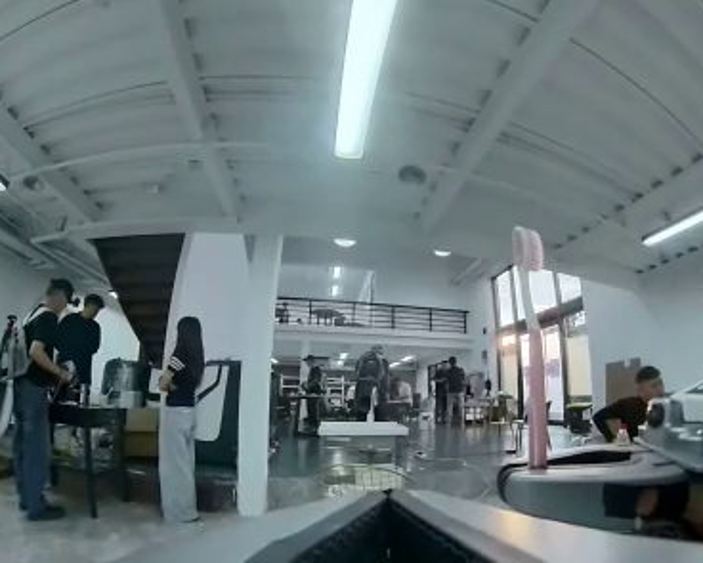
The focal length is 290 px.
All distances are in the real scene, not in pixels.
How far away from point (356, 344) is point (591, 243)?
12.153 feet

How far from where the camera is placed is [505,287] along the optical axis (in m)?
4.739

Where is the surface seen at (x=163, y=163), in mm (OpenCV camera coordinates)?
(-1605, -1077, 2323)

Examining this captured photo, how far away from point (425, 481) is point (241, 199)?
325.1 centimetres

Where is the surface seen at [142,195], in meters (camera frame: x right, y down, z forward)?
(-2.090, -0.951, 2.687)

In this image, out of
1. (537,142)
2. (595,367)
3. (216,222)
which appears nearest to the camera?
(537,142)

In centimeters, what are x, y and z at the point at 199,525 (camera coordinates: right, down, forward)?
(-118.2, 167.4, 149.9)

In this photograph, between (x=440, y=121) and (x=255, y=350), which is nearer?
(x=440, y=121)

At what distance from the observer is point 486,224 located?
297.5cm

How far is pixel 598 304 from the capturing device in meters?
3.987

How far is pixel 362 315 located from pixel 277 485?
10.557 feet

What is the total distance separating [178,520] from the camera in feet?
5.025

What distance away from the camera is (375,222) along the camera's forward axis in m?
2.970

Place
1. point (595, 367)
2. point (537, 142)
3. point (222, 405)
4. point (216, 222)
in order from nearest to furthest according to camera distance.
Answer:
point (537, 142), point (222, 405), point (216, 222), point (595, 367)

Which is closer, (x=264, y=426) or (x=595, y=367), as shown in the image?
(x=264, y=426)

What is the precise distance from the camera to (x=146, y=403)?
2.838 metres

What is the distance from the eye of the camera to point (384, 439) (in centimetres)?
204.1

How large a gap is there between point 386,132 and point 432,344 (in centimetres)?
350.3

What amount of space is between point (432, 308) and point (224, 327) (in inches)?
133.13

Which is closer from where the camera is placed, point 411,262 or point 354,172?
point 354,172

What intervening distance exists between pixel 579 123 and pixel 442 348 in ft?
12.391

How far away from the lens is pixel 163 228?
2.811m

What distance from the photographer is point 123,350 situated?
4.011 metres
